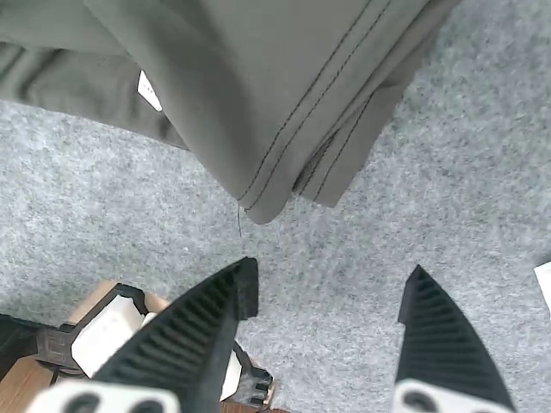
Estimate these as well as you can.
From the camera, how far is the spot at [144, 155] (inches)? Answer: 7.6 inches
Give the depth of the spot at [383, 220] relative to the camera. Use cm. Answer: 20.1 centimeters
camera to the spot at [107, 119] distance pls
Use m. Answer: 0.186 meters
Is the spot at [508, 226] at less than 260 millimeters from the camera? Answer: Yep
